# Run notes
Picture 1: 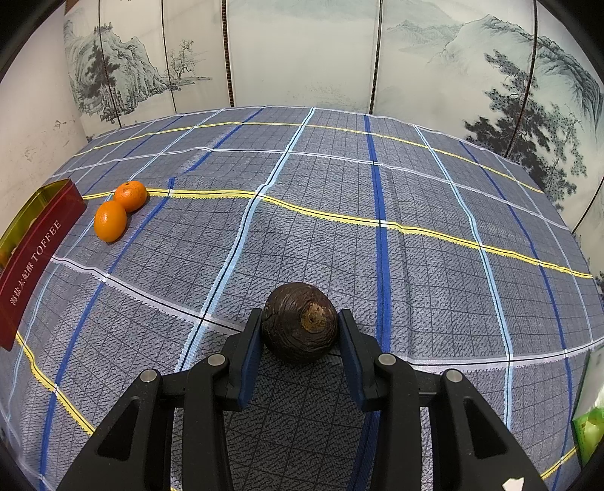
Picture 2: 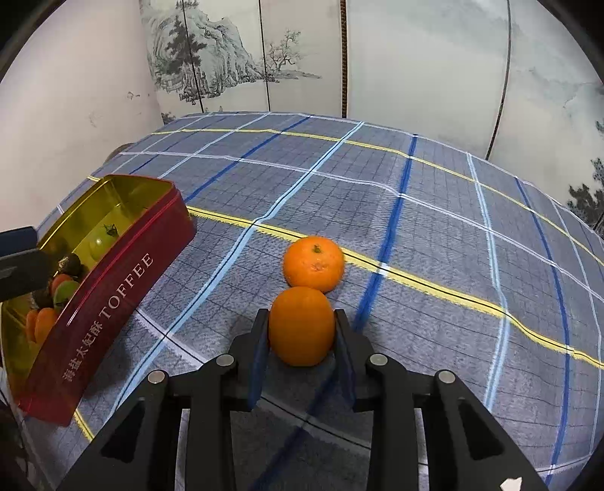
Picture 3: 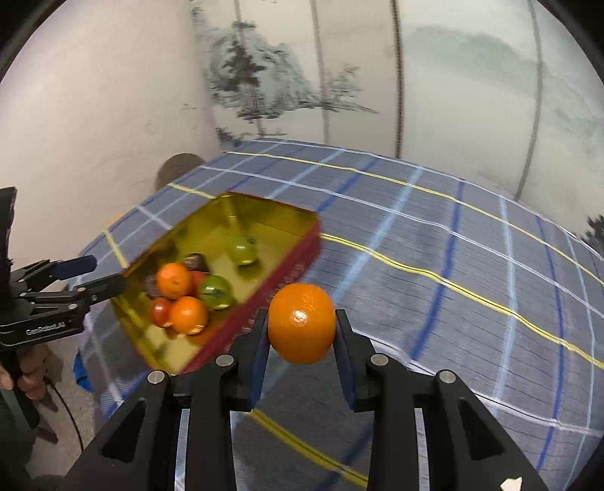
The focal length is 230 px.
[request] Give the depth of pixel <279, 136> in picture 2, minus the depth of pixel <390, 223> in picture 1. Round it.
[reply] 15cm
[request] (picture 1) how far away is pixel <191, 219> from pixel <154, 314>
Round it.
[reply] 9cm
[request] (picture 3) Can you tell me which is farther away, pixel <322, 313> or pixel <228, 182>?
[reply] pixel <228, 182>
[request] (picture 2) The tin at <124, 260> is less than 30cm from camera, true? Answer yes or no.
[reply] yes
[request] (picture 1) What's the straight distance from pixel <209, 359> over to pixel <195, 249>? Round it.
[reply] 11cm
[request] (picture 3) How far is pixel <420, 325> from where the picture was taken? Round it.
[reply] 20cm
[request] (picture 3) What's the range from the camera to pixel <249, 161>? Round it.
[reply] 56cm
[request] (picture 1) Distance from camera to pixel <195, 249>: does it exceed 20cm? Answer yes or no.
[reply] no
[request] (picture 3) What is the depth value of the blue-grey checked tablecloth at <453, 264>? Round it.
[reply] 25cm
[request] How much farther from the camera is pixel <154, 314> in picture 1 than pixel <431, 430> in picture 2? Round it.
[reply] 7cm
